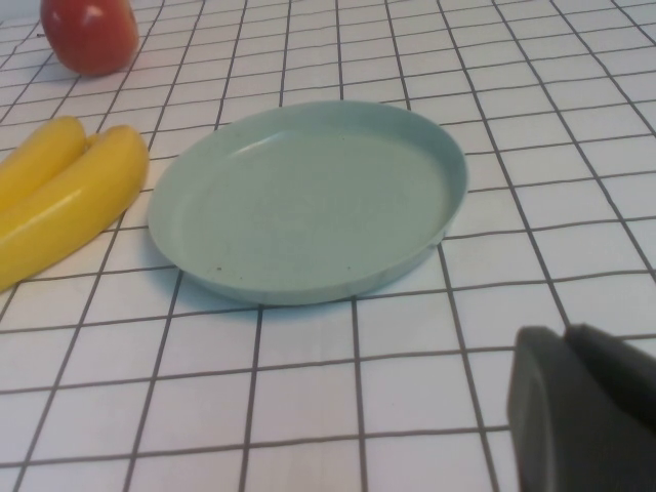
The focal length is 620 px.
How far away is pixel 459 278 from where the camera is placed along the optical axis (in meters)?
0.33

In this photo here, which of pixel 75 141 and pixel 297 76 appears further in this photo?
pixel 297 76

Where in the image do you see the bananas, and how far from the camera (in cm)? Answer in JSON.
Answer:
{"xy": [73, 195], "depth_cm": 37.7}

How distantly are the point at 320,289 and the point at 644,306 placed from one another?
0.517ft

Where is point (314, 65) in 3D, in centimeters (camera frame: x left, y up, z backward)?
(1.0, 17.4, -55.6)

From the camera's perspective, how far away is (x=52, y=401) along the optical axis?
0.31 m

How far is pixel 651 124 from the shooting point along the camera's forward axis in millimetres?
420

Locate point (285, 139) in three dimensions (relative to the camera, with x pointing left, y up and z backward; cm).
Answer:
(2.9, 8.7, -45.1)

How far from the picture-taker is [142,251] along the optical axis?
387mm

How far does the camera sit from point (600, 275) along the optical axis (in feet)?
1.06

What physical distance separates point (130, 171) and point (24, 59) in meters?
0.34

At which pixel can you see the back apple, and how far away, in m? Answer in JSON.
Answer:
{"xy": [90, 34], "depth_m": 0.545}

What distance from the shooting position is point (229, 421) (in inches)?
11.20

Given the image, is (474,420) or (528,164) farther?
(528,164)

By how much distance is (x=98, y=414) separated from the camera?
297 mm

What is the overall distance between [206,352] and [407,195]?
15.8cm

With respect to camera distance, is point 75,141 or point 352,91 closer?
point 75,141

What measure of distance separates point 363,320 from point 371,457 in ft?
0.26

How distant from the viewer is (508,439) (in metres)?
0.26
